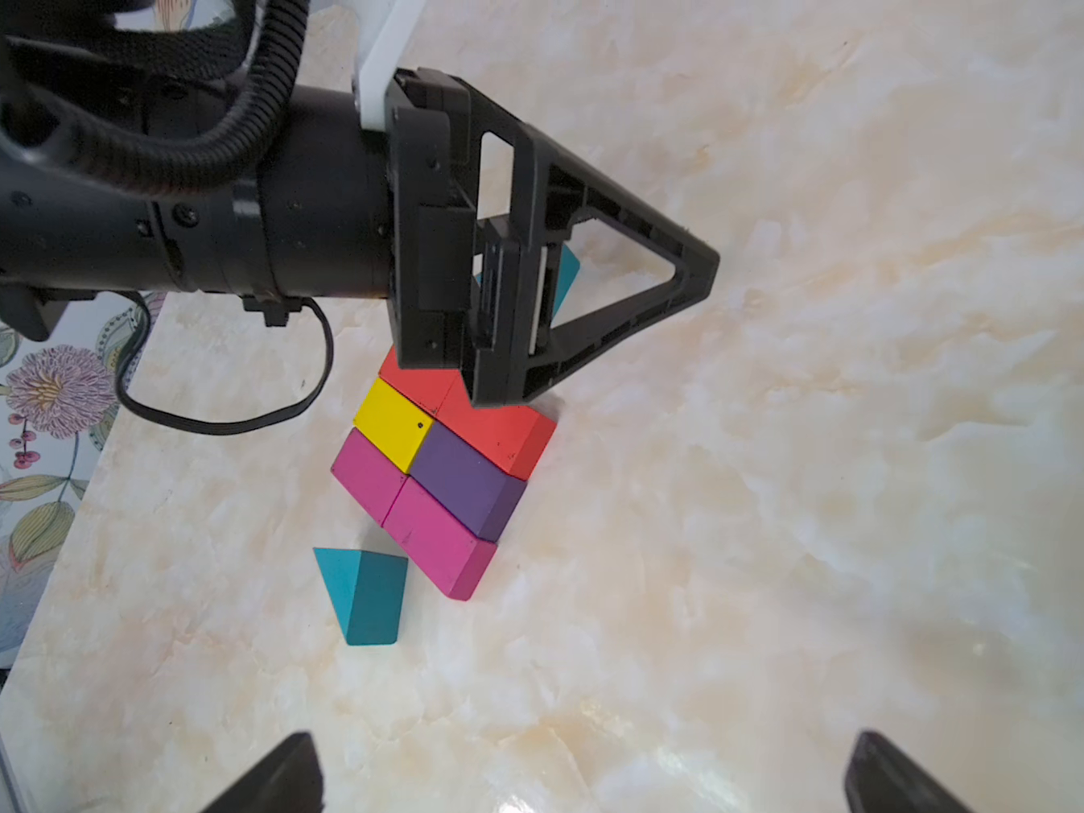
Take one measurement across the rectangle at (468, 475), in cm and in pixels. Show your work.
True size ≈ 3.0 cm
Endpoints: (446, 508), (483, 455)
Size in pixels = √((483 − 446)² + (508 − 455)²) = 65 px
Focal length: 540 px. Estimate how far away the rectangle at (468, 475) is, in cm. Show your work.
Depth = focal length × true size ÷ size in pixels = 540 × 3.0 ÷ 65 = 24.9 cm
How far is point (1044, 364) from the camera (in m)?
0.17
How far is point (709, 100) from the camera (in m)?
0.26
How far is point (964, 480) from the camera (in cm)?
16.8
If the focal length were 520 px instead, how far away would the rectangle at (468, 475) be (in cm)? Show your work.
Depth = focal length × true size ÷ size in pixels = 520 × 3.0 ÷ 65 = 24.0 cm
